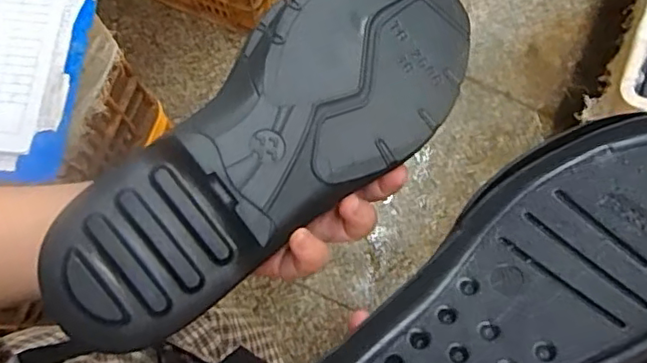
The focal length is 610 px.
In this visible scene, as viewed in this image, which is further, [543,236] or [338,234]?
[338,234]

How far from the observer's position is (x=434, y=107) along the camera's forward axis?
12.26 inches

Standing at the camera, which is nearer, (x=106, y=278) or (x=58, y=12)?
(x=106, y=278)

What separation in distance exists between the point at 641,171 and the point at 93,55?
631 millimetres

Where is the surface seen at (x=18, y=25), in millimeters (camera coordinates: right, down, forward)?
(-297, -152, 592)

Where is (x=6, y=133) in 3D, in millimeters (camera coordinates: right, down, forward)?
(-293, -45, 564)

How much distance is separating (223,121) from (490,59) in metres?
1.301

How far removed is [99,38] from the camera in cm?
73.9

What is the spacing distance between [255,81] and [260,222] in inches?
2.68

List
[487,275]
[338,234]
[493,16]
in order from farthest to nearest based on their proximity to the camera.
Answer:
1. [493,16]
2. [338,234]
3. [487,275]

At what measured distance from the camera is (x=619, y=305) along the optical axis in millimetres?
272

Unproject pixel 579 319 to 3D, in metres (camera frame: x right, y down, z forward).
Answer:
(0.115, 0.062, 0.274)

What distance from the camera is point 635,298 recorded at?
27.2 centimetres

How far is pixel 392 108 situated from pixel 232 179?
0.287 feet

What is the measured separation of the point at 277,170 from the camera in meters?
0.287

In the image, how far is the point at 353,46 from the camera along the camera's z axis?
30.4 centimetres

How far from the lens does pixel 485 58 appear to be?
1.474 metres

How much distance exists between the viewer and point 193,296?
11.18 inches

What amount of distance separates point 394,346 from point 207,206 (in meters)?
0.109

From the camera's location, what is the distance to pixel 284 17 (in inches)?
11.70

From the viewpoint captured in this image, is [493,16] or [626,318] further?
[493,16]

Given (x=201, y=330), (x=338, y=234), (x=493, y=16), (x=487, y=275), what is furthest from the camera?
(x=493, y=16)

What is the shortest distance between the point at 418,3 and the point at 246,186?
0.138 m
